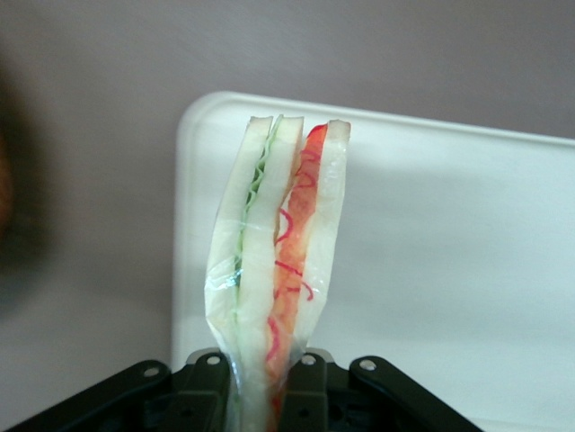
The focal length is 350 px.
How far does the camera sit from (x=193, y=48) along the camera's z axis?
229 millimetres

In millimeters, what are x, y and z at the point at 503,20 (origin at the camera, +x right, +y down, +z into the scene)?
(137, -128, 222)

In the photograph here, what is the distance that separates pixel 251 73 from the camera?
0.766 ft

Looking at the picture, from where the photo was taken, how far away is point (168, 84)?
0.775 feet

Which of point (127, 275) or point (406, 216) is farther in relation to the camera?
point (127, 275)

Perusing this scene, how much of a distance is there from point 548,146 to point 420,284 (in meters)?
0.13

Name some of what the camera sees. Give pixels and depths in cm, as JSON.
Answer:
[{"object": "sandwich", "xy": [278, 262], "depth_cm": 12.2}]

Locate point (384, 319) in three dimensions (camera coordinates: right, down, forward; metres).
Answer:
(0.078, 0.082, 0.287)

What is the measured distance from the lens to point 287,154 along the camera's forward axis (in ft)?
0.49

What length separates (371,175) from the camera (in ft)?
0.82

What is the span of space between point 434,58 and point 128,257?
266 millimetres

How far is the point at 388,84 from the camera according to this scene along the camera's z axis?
0.767 ft

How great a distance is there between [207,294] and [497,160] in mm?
227

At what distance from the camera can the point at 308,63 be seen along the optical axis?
0.23 m

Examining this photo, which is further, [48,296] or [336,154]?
[48,296]

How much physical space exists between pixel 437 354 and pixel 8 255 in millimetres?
359

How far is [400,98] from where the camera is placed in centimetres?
23.6

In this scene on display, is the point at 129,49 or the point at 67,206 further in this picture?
the point at 67,206
